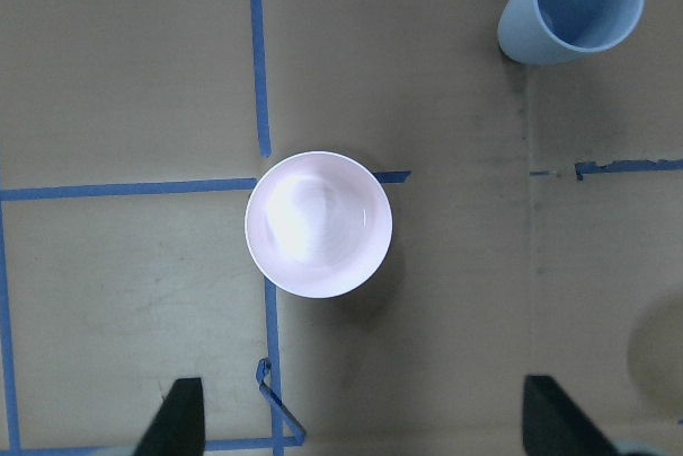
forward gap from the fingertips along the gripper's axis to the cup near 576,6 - 27 centimetres.
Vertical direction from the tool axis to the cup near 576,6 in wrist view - Up.
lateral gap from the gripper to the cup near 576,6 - 19 centimetres right.
